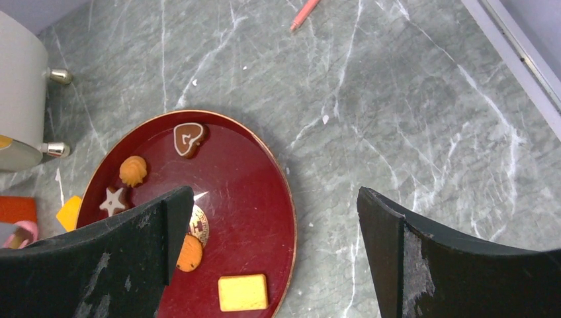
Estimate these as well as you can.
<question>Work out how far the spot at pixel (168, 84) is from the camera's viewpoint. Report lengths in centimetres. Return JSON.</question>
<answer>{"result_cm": 41.5}</answer>
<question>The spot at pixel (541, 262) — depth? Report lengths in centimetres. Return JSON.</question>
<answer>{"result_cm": 4.3}</answer>
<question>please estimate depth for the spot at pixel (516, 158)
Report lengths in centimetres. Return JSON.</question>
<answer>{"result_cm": 28.0}</answer>
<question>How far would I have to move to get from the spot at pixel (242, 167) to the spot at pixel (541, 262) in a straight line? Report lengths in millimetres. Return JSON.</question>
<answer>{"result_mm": 323}</answer>
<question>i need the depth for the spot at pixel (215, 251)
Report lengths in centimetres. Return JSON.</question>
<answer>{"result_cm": 34.1}</answer>
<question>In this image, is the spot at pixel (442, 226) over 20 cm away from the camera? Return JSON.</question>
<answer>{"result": false}</answer>
